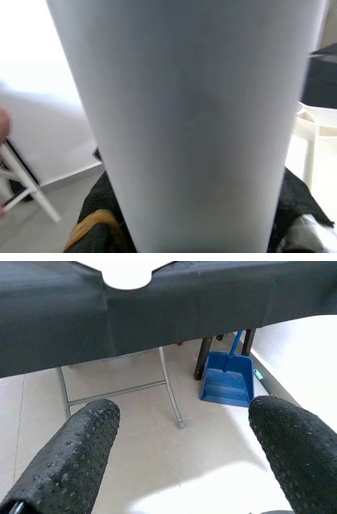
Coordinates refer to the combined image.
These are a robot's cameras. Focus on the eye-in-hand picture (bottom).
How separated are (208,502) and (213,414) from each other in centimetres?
35.6

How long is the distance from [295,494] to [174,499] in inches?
30.51

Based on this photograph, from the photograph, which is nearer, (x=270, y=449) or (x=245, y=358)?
(x=270, y=449)

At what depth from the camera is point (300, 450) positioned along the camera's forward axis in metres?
0.07

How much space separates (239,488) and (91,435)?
0.84 metres

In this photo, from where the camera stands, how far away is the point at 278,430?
7.8cm

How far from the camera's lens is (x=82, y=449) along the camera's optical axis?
0.06m

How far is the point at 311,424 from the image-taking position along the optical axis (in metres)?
0.07

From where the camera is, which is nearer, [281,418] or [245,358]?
[281,418]

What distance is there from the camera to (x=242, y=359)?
117.2 centimetres

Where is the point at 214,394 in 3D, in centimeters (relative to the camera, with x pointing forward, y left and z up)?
(107.8, -22.3, -3.6)

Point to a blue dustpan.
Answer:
(226,379)

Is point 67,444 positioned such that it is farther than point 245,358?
No

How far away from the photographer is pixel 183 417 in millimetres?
948

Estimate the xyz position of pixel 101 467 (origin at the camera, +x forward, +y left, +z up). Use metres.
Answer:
(0.074, 0.023, -0.028)

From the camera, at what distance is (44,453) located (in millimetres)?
61

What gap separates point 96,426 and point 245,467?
865 millimetres

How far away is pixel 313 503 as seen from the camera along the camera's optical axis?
61 millimetres
